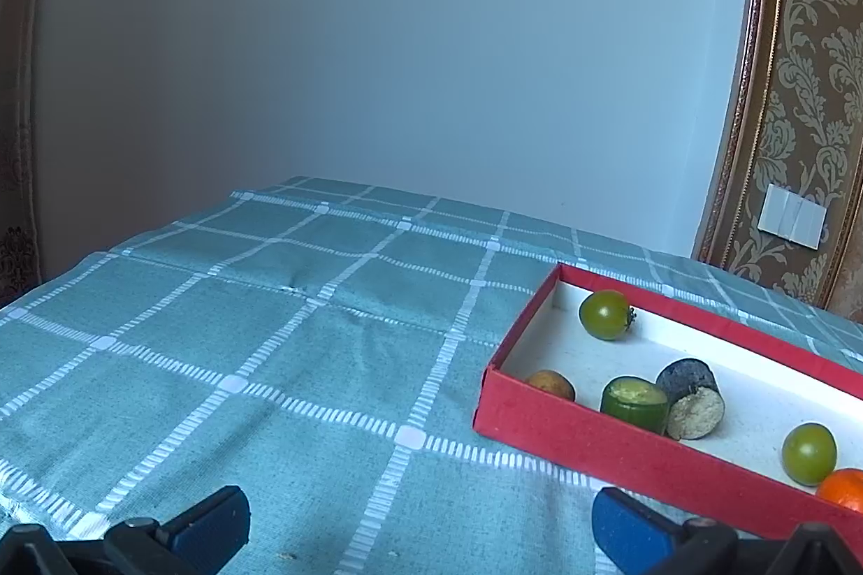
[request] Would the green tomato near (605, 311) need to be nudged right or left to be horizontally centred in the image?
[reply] Left
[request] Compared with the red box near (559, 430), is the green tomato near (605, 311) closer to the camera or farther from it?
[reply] Farther
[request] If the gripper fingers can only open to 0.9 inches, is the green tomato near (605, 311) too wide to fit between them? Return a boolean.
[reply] True
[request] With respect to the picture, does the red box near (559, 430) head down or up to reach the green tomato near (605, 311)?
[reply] Up
